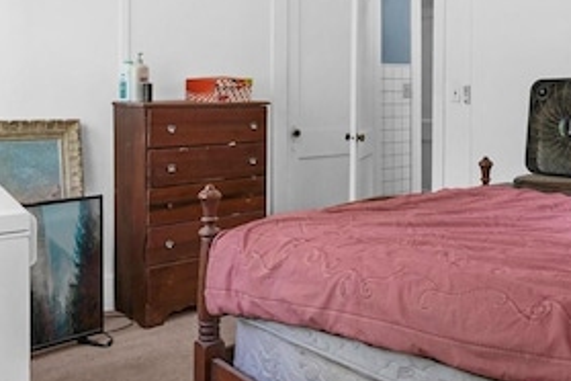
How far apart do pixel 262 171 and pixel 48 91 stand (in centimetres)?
132

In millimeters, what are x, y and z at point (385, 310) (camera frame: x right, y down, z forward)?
(245, 275, 1491)

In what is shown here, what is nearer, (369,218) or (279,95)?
(369,218)

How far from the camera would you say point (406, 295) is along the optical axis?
1458 mm

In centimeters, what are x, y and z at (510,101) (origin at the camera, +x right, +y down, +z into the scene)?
(143, -56, 370)

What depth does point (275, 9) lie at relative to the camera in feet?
14.2

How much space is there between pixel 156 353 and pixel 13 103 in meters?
1.56

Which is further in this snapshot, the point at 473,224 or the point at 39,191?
the point at 39,191

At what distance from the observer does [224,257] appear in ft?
6.76

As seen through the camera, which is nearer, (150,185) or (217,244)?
(217,244)

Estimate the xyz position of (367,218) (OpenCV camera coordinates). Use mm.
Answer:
(292, 89, 2149)

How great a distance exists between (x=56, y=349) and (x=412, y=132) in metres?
3.20

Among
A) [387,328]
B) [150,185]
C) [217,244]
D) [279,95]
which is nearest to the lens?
[387,328]

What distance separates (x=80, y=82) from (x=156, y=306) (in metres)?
1.35

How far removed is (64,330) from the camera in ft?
11.5

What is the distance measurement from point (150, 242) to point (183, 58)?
123 centimetres

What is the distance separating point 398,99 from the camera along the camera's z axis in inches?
216

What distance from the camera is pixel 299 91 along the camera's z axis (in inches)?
179

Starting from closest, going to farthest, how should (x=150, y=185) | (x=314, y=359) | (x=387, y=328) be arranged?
(x=387, y=328) < (x=314, y=359) < (x=150, y=185)

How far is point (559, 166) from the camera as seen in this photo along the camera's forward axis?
3339 millimetres

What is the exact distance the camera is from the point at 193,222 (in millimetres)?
3764

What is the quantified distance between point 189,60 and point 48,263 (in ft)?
4.85

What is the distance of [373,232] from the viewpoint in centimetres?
187
